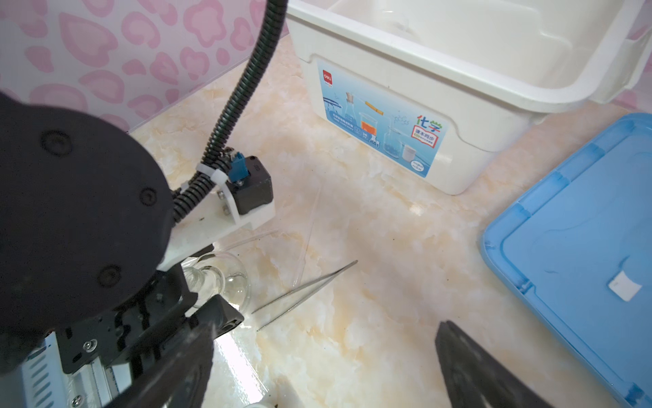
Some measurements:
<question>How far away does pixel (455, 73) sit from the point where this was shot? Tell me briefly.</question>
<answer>About 175 mm from the camera.</answer>
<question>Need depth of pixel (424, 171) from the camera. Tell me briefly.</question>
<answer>The depth is 304 mm.</answer>
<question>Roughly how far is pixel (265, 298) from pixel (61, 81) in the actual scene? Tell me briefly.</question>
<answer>Somewhere around 522 mm.</answer>
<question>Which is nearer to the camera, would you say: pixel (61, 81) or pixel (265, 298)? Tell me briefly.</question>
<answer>Closer: pixel (265, 298)</answer>
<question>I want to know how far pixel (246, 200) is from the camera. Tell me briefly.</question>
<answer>I'd estimate 168 mm.</answer>
